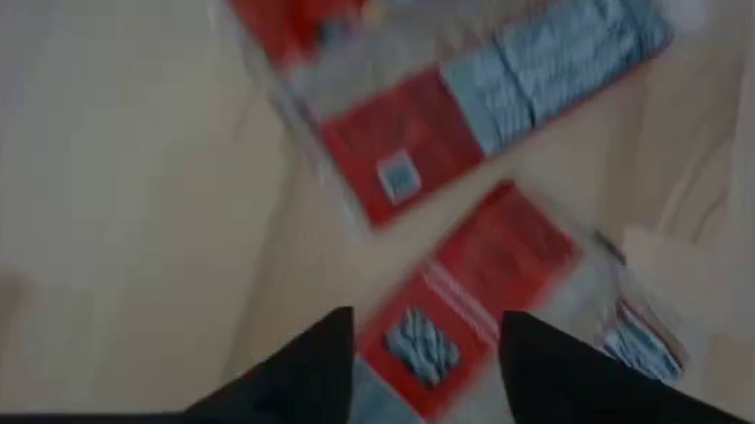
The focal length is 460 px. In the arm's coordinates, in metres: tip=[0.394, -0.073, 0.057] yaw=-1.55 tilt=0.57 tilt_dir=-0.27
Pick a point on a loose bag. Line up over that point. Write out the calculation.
Loose bag: at (432, 297)
Where the gripper would land: (393, 336)
Error right in the picture: about 0.013 m
Error up in the picture: about 0.015 m
Picture right, in the arm's axes = (cos(yaw), sin(yaw)) = (cos(-1.55), sin(-1.55)) = (0.021, -1.000)
Picture up, in the arm's axes = (-sin(yaw), cos(yaw)) = (1.000, 0.021)
Move = error right * picture right + error up * picture up = 0.013 * (0.021, -1.000) + 0.015 * (1.000, 0.021) = (0.015, -0.013) m
New position = tip + move = (0.394, -0.073) + (0.015, -0.013) = (0.409, -0.086) m
Length of the move = sqrt(0.015^2 + (-0.013)^2) = 0.01985 m
Already lined up (within 0.02 m)? 0.01985 < 0.02, so yes
